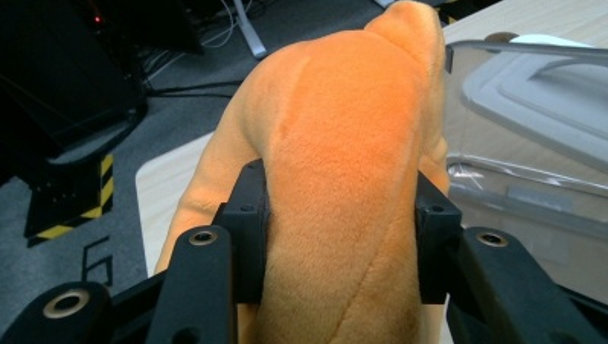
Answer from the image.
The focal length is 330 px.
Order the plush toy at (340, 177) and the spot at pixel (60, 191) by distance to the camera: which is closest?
the plush toy at (340, 177)
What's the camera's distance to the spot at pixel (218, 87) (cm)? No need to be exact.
166 centimetres
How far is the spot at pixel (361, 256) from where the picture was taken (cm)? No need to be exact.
8 centimetres
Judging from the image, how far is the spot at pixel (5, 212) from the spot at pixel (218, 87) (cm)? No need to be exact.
108 centimetres
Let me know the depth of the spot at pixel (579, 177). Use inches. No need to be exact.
13 inches
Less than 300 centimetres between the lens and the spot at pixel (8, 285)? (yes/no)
yes
